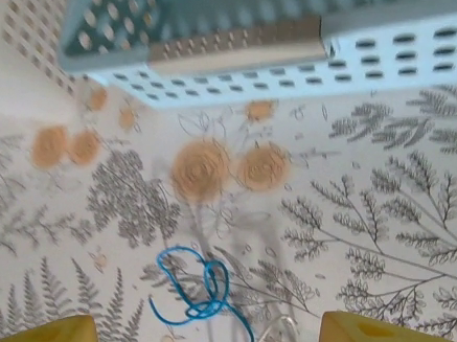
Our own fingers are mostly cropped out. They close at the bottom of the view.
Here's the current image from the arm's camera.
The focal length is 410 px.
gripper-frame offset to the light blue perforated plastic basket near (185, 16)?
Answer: You'd move 1.2 centimetres left, 5.4 centimetres up and 24.5 centimetres forward.
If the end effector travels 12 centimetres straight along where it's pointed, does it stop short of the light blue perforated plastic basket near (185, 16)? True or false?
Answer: True.
